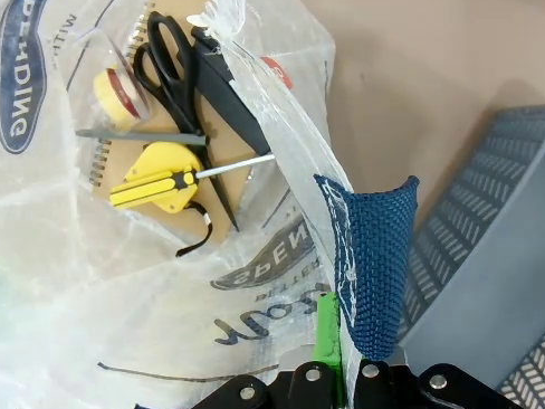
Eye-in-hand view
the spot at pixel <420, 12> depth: 31 centimeters.
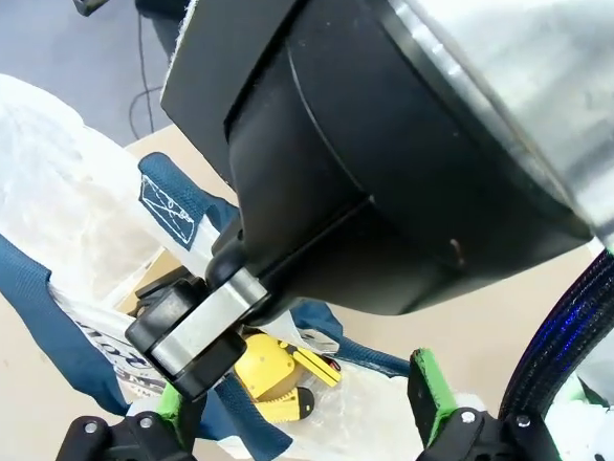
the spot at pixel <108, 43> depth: 139 centimeters.
